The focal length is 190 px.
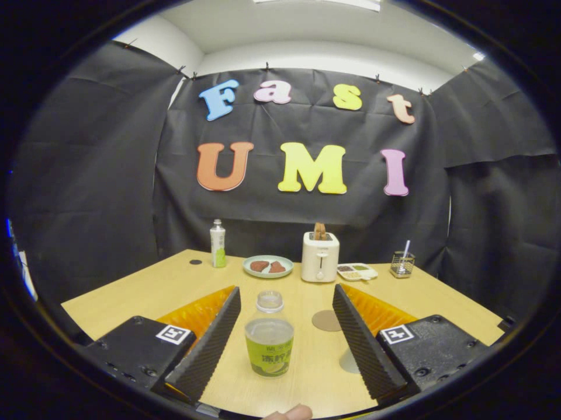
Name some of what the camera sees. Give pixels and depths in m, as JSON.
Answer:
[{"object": "coaster", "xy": [326, 319], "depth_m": 0.371}]

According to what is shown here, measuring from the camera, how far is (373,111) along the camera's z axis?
0.92 meters

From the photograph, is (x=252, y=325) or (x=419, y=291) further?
(x=419, y=291)

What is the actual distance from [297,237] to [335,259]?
12.77 inches

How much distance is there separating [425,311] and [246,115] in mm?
1281

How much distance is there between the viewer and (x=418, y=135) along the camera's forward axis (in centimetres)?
86.2

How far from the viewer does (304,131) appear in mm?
944

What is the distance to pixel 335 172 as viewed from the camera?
36.16 inches

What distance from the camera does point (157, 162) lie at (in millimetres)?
876

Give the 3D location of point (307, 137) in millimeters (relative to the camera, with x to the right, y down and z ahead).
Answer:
(139, -448, 942)

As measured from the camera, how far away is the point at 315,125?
94.2 centimetres

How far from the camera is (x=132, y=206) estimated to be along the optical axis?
29.39 inches

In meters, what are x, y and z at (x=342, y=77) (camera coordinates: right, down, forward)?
(0.412, -1.078, 0.935)

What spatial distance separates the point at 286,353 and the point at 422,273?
2.381 ft

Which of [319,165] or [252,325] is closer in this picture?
[252,325]

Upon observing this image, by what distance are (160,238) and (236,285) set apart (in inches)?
24.90

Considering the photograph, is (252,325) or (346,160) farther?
(346,160)

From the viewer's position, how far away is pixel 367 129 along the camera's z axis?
3.013 ft
